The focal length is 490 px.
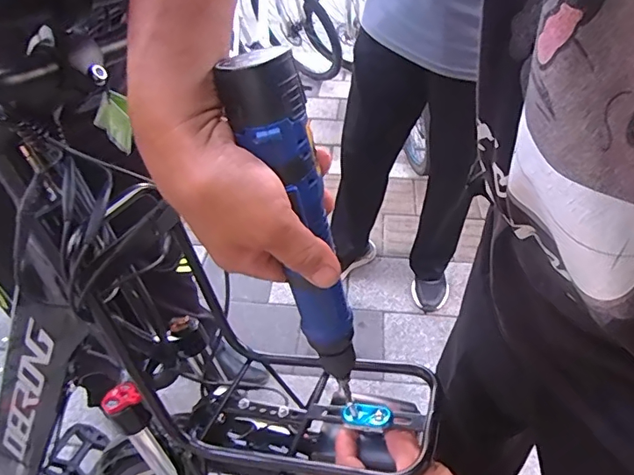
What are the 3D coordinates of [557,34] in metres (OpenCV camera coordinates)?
(0.097, -0.082, 0.195)

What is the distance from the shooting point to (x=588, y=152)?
0.22 m

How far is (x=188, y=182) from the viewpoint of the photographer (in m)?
0.28

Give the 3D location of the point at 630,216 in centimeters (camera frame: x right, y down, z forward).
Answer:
(15.3, -1.0, 23.5)

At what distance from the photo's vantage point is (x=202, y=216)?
0.952 ft

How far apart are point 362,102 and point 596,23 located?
1029 mm

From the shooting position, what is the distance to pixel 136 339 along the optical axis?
0.45 m

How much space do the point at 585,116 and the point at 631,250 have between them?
0.08m

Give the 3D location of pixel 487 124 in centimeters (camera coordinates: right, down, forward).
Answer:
(11.3, -7.5, 32.2)

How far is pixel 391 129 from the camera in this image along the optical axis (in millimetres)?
1264

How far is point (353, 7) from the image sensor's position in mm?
2447

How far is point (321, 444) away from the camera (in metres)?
0.49

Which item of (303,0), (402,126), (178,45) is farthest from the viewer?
(303,0)

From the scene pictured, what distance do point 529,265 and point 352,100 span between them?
890 mm

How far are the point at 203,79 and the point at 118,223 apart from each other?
18.5 centimetres

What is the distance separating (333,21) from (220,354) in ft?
7.65

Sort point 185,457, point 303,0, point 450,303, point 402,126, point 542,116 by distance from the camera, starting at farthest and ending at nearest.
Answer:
1. point 303,0
2. point 450,303
3. point 402,126
4. point 185,457
5. point 542,116

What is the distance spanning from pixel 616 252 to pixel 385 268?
4.630 feet

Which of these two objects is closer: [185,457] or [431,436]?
[431,436]

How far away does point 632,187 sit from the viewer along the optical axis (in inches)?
9.00

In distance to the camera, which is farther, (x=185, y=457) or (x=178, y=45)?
(x=185, y=457)

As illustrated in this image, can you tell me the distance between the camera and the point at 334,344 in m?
0.40
